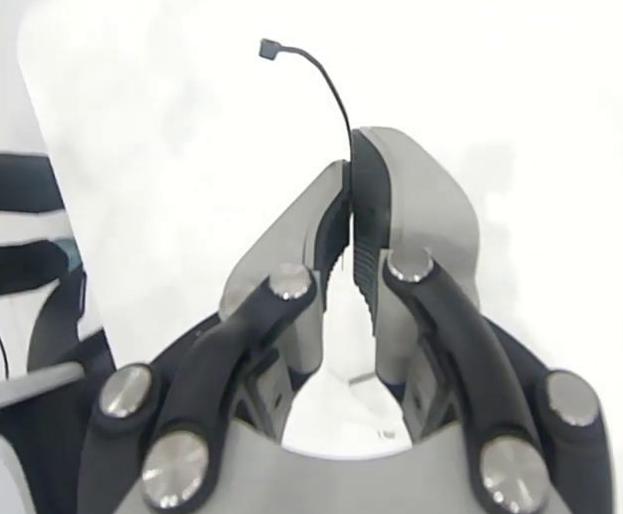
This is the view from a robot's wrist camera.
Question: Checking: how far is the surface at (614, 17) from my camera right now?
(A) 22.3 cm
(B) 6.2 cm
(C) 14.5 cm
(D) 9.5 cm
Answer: A

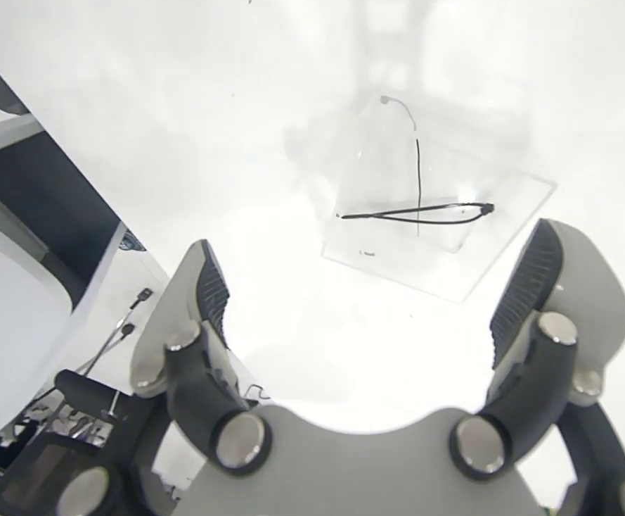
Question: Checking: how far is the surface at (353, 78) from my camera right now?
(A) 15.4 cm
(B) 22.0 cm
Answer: A

